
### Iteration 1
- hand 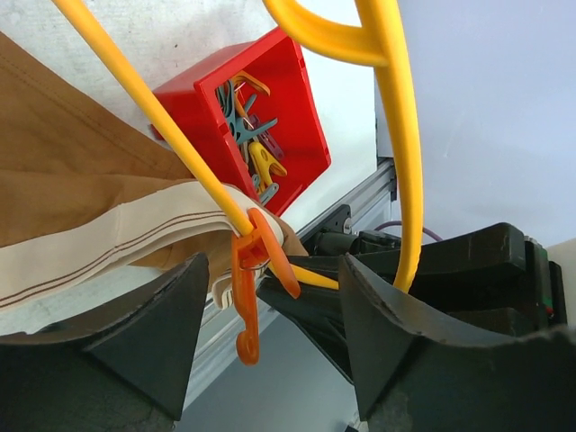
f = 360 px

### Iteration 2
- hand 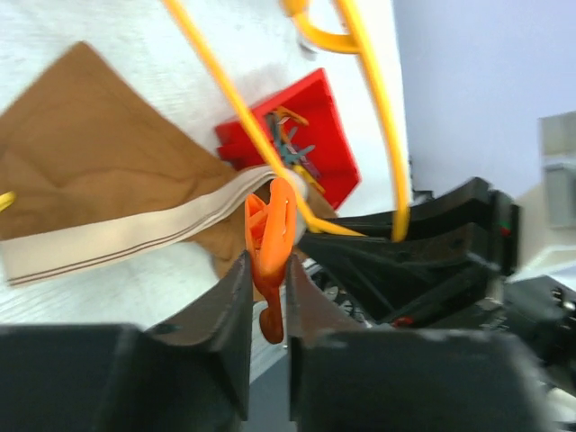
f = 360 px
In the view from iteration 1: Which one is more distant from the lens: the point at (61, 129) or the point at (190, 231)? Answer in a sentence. Comparing the point at (61, 129) with the point at (190, 231), the object at greater depth is the point at (61, 129).
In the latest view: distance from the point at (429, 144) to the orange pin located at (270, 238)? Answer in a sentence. As the crow flies, the point at (429, 144) to the orange pin located at (270, 238) is 27.2 inches.
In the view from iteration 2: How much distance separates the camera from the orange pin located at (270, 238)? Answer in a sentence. The orange pin located at (270, 238) is at a depth of 5.4 inches.
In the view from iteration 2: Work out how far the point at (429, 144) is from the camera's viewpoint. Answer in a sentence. Measured from the camera, the point at (429, 144) is 29.0 inches away.
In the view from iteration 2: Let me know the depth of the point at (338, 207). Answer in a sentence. In camera coordinates, the point at (338, 207) has a depth of 18.0 inches.
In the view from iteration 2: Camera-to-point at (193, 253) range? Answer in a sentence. Judging by eye, the point at (193, 253) is 14.1 inches from the camera.
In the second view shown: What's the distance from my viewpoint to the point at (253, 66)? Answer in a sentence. Measured from the camera, the point at (253, 66) is 15.9 inches away.
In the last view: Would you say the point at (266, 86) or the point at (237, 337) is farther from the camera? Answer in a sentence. Comparing how far the point at (266, 86) and the point at (237, 337) are from the camera, the farther is the point at (266, 86).
